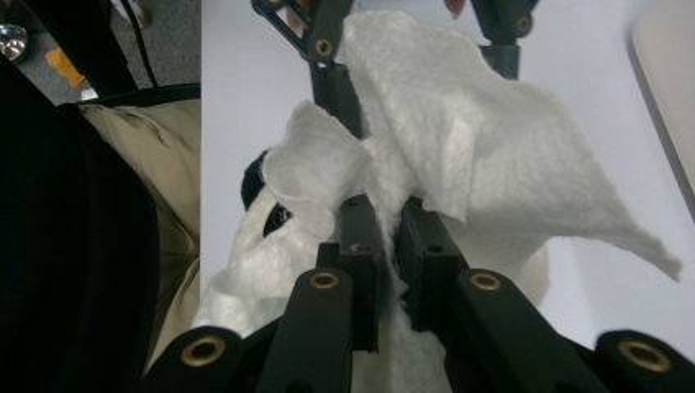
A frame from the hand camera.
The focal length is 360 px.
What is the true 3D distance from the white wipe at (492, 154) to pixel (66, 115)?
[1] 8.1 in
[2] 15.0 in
2
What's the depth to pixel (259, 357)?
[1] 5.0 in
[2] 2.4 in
2
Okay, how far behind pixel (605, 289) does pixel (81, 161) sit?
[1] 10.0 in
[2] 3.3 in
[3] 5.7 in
2
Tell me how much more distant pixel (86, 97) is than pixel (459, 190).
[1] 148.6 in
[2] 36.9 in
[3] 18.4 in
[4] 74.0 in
2
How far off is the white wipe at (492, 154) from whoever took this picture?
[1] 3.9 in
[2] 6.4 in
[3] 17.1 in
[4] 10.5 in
1
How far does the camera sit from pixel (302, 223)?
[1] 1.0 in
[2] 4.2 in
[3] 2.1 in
2
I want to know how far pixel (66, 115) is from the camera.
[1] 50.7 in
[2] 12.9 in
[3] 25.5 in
2
